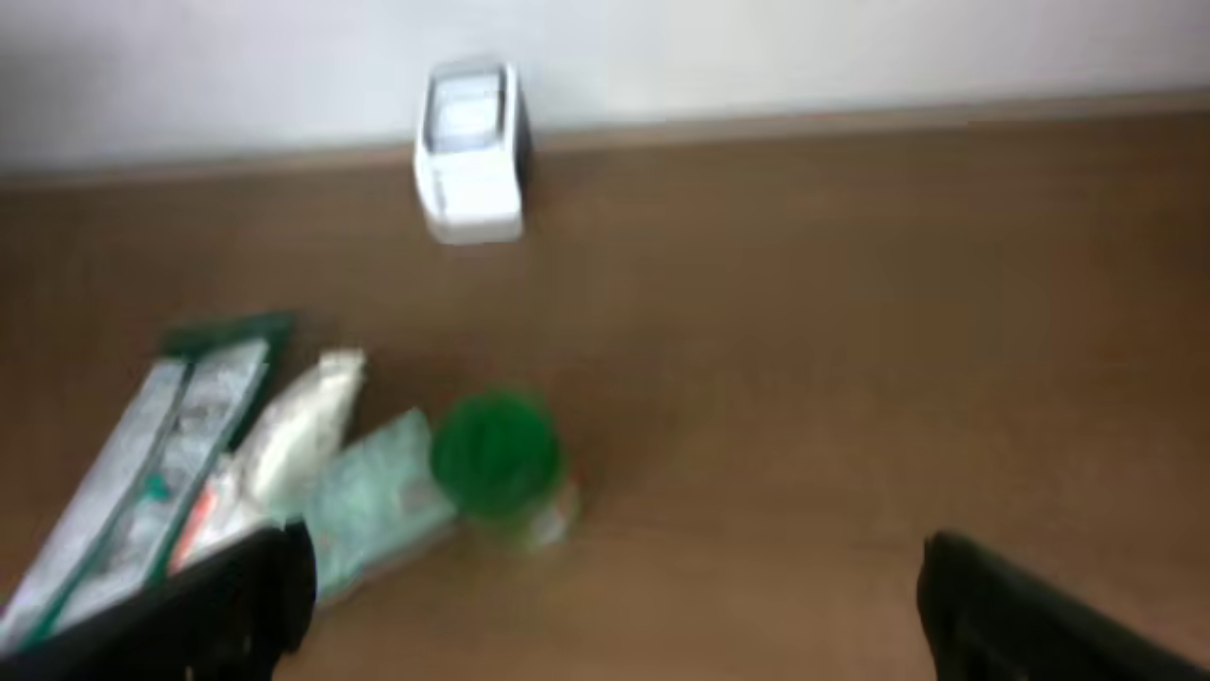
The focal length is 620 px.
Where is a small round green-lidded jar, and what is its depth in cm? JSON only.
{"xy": [501, 475], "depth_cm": 30.6}
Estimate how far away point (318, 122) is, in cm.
66.9
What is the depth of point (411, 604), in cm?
36.0
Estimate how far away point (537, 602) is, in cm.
34.8
